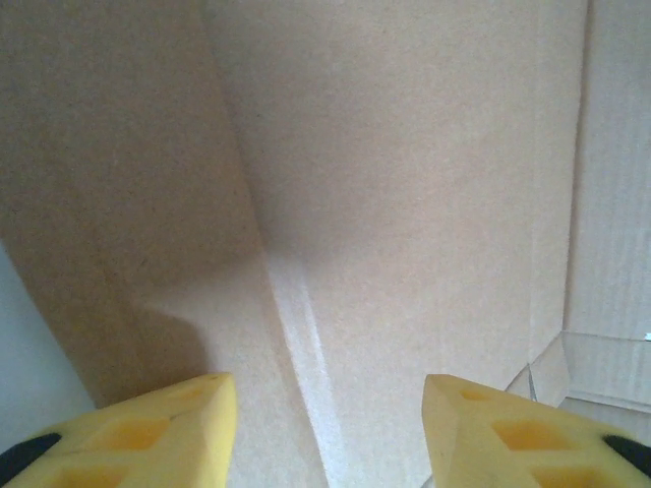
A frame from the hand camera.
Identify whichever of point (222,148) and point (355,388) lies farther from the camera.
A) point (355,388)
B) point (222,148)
A
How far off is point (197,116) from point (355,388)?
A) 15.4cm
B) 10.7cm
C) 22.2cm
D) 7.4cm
B
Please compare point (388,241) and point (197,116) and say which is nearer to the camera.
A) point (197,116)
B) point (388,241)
A
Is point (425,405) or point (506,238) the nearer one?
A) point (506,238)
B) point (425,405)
B
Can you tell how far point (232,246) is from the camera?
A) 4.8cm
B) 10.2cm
B
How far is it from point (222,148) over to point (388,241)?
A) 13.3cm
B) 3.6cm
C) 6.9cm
C
